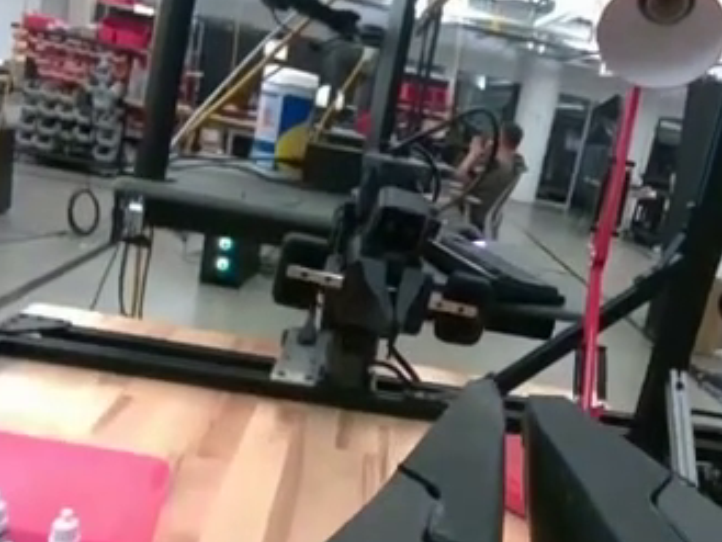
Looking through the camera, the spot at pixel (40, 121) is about 3252 millimeters away.
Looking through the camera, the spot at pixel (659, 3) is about 573 millimeters away.
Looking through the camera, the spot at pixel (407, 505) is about 67 millimeters away.
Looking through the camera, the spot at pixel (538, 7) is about 3400 millimeters away.
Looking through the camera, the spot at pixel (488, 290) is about 563 millimeters away.
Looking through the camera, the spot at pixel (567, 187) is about 3651 millimeters away.
